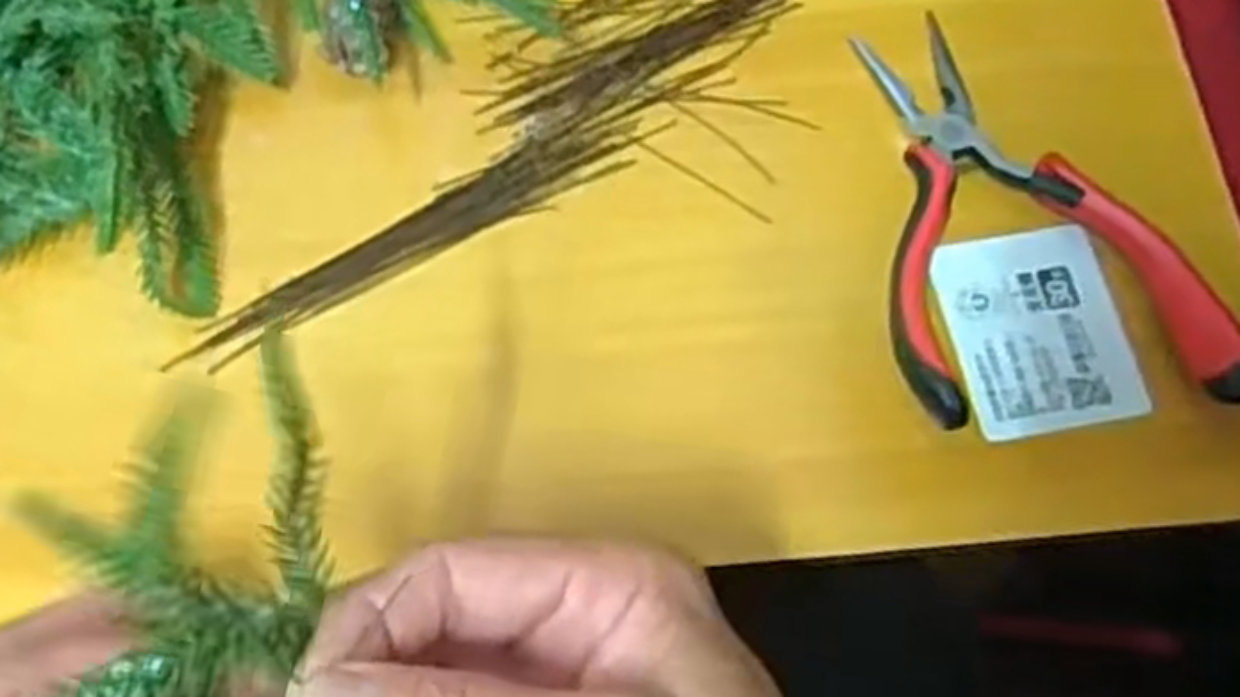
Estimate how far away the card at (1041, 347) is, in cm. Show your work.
Edges: (1005, 233), (1068, 431)
True size ~ 6.0 cm
Size in the image = sqrt((1068 - 1005)**2 + (431 - 233)**2) = 208 px
Focal length ~ 1260 px
Distance from the camera = focal length * true size / size in the image = 1260 * 6.0 / 208 = 36.3 cm
